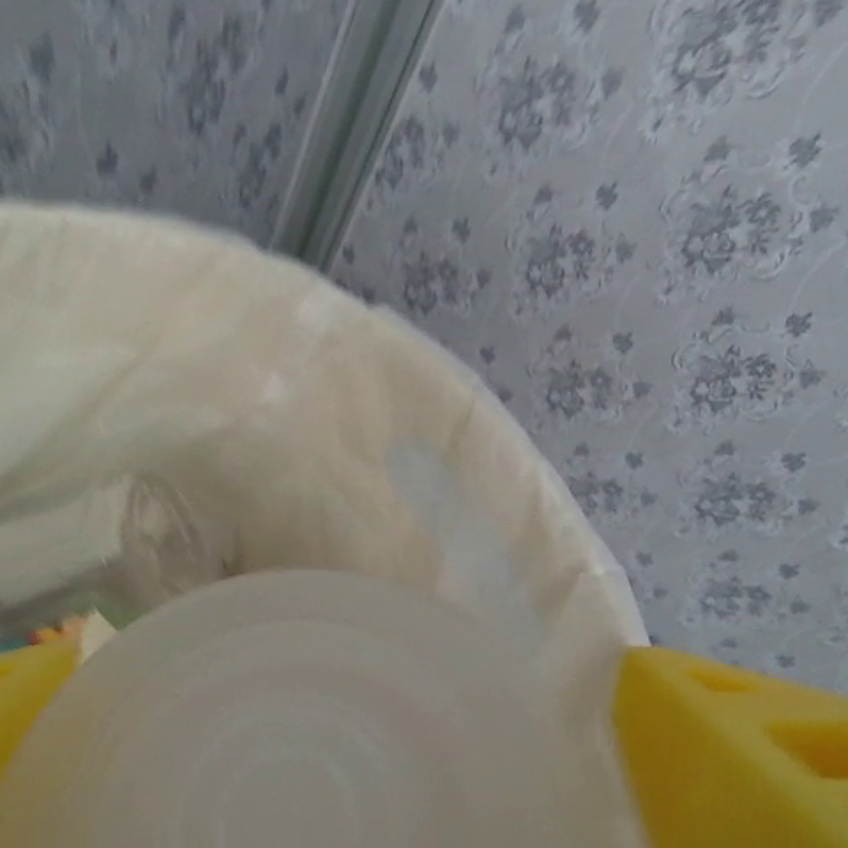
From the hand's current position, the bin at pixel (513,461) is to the right.
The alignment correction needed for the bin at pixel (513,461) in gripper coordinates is 0.047 metres to the right and 0.023 metres down.
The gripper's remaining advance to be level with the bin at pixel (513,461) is 0.105 metres.
